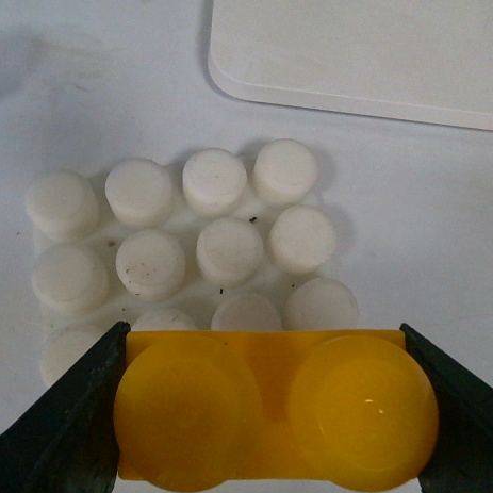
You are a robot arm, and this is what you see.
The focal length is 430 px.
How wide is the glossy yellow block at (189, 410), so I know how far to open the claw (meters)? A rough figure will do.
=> Approx. 0.03 meters.
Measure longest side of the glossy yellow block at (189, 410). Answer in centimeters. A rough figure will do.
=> Approx. 6 centimeters.
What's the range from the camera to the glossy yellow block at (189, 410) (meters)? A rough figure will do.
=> Approx. 0.07 meters.
